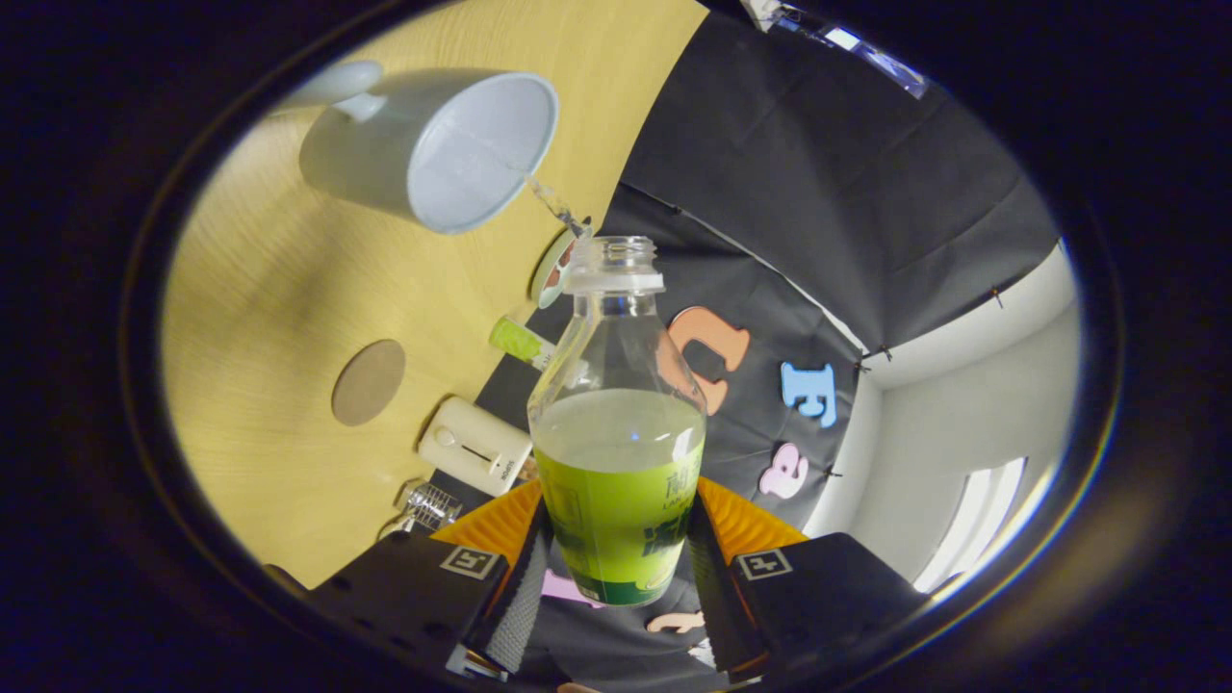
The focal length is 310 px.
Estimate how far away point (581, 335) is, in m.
0.104
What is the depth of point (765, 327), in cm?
102.3
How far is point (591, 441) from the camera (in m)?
0.093
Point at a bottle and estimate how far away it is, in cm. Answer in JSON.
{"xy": [618, 400], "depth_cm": 9.7}
